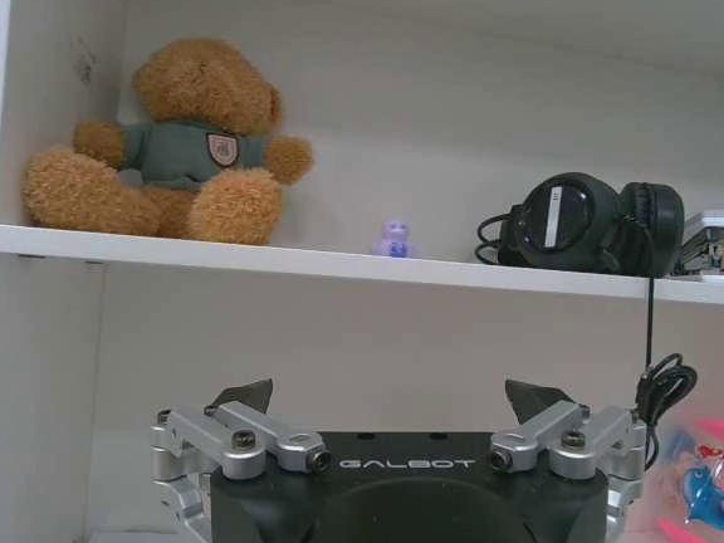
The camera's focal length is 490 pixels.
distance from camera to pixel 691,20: 597 mm
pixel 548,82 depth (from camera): 672 mm
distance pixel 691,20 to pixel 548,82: 171 mm
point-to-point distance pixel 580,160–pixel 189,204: 519 mm
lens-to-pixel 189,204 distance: 476 mm
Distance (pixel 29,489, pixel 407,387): 401 mm
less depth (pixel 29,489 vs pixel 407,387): pixel 29,489
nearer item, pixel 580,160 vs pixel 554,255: pixel 554,255
